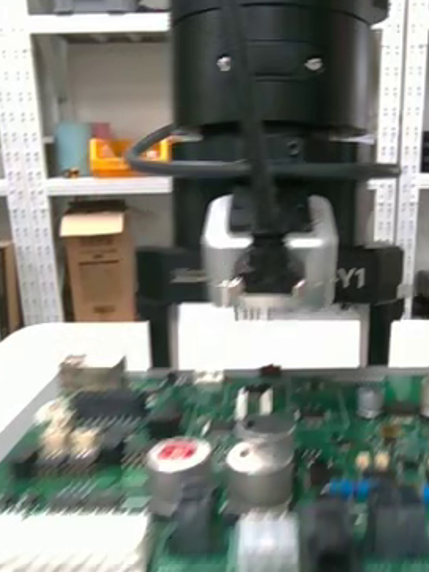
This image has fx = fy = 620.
Depth reading at the spot at (46,95) (feet)? Roughly is fine. 9 ft.
Measure how far the spot at (100,301) and the spot at (150,430) are from each other. In feet, please. Roughly is fine. 8 ft.
How much distance separates the camera from the spot at (70,254) (feet)? Roughly is fine. 9 ft.
How much distance separates the camera from the spot at (29,169) (feet)? Roughly is fine. 8 ft.
In this picture, how far from the camera is the spot at (100,301) (feet)? Roughly is fine. 9 ft.
